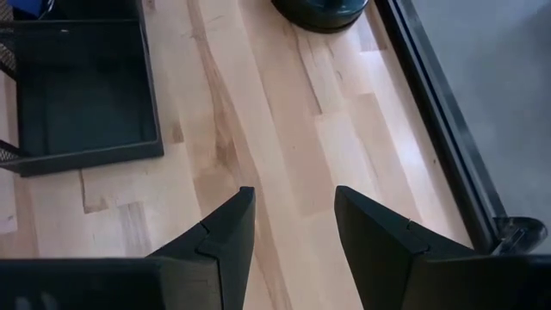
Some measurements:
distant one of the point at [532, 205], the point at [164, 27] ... the point at [532, 205]
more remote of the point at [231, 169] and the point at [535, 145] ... the point at [535, 145]
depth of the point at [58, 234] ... 21.2cm
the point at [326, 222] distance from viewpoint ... 26.9cm
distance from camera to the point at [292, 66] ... 30.6cm
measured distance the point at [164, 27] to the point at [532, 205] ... 204.1cm
